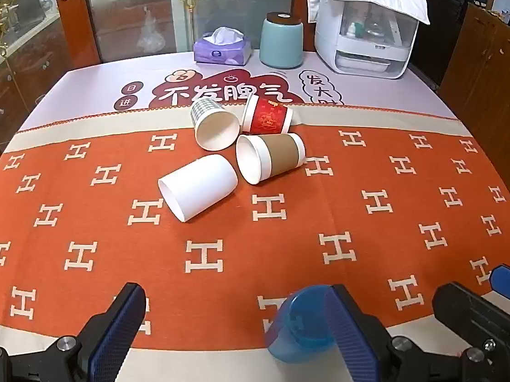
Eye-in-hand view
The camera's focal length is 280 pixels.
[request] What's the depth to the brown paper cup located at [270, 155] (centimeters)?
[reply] Looking through the camera, the brown paper cup located at [270, 155] is about 37.6 cm away.
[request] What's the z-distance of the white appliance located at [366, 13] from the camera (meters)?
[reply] From the lens, the white appliance located at [366, 13] is about 0.525 m away.
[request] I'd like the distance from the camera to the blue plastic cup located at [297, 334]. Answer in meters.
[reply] The camera sees the blue plastic cup located at [297, 334] at a depth of 0.199 m.
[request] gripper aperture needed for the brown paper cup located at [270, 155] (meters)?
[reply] The width of the brown paper cup located at [270, 155] is 0.060 m.
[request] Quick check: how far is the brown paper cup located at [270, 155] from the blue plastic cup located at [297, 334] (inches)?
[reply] distance from the brown paper cup located at [270, 155] to the blue plastic cup located at [297, 334] is roughly 9.7 in
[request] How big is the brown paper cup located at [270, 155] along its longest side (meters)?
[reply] The estimated length of the brown paper cup located at [270, 155] is 0.102 m.
